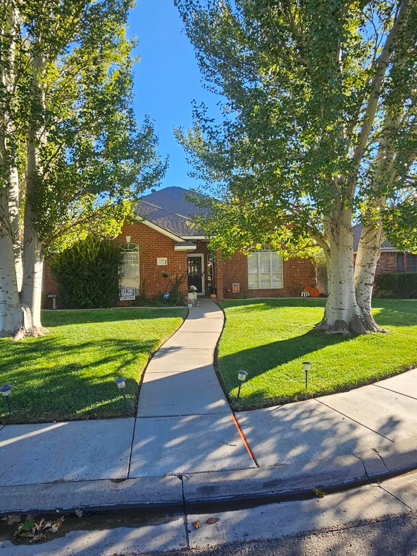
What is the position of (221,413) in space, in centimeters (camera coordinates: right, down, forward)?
(15, 164, 416)

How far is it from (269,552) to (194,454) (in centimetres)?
112

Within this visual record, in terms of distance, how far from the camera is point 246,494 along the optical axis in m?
2.89

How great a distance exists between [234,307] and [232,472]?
1040 cm

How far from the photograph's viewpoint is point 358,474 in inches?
123

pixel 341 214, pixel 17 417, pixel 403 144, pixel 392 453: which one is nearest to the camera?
pixel 392 453

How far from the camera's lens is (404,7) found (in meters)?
6.03

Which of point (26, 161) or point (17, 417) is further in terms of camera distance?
point (26, 161)

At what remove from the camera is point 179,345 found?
295 inches

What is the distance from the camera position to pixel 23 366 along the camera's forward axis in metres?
5.64

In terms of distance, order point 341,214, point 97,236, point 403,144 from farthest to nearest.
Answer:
point 97,236, point 341,214, point 403,144

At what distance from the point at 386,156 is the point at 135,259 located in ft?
33.7

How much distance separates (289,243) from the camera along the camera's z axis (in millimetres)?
8294

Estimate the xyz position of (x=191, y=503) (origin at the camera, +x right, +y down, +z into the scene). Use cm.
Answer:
(-14, 184, 281)

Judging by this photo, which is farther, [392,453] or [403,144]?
[403,144]

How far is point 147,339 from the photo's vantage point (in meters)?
7.74

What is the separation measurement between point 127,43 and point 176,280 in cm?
859

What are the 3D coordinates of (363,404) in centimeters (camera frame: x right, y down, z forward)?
(197, 160, 441)

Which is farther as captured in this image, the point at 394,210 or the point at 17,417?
the point at 394,210

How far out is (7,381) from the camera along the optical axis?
4.99 metres

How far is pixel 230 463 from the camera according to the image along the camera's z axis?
3.14 meters

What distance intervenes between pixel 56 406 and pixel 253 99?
548 centimetres

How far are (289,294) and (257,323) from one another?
787 cm
